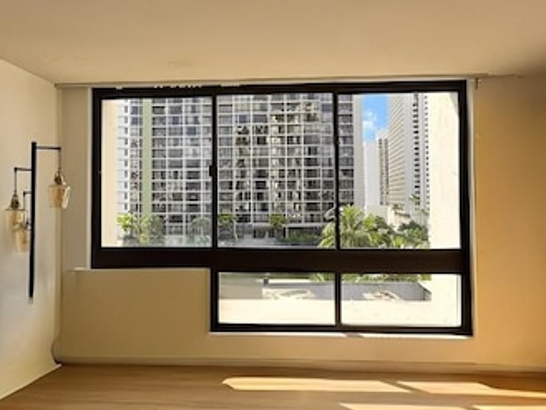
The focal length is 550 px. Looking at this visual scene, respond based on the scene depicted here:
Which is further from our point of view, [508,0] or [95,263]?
[95,263]

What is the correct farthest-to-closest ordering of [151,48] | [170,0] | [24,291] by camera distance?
1. [24,291]
2. [151,48]
3. [170,0]

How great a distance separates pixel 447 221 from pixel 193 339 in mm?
2357

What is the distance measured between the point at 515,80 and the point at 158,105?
9.84 feet

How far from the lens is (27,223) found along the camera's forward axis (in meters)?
4.04

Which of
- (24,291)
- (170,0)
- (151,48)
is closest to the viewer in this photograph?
(170,0)

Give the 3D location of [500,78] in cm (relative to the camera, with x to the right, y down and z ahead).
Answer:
(183, -102, 443)

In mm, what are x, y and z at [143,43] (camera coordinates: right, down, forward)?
(-807, -1005, 3362)

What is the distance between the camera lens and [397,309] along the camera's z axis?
4.69 metres

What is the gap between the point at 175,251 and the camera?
15.8ft

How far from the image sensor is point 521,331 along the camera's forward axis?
445 cm

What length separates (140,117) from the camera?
4876 mm

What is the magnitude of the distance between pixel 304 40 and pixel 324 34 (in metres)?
0.17

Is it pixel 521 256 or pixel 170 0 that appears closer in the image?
pixel 170 0

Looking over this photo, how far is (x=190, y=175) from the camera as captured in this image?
15.8 ft

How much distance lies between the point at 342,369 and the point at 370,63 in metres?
2.42

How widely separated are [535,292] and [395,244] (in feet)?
3.72

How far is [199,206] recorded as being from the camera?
481cm

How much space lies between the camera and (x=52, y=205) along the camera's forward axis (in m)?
4.37

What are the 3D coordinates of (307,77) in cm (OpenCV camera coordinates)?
(27, -101, 428)

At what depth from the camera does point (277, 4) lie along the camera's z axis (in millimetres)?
2685

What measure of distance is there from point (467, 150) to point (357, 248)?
122 centimetres

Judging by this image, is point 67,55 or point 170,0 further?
point 67,55
